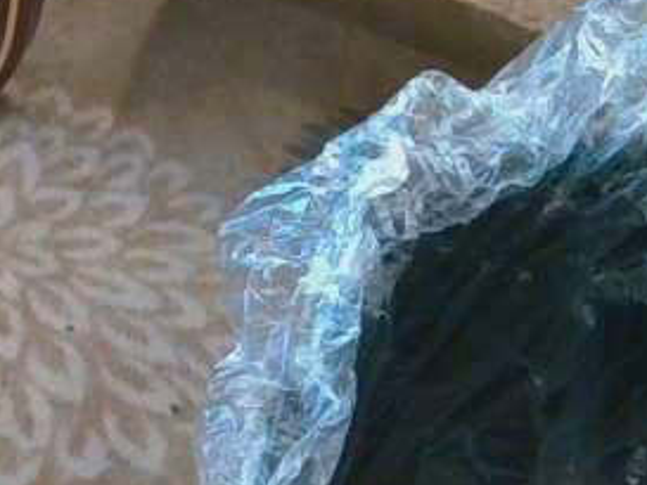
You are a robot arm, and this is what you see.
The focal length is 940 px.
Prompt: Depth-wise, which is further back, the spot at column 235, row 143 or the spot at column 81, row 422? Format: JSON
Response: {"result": "spot at column 235, row 143"}

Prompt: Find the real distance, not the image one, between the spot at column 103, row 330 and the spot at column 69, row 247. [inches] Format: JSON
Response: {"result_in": 3.4}

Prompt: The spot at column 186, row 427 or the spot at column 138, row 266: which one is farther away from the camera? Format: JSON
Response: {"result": "spot at column 138, row 266"}

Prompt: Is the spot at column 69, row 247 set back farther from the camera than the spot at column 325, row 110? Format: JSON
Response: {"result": false}

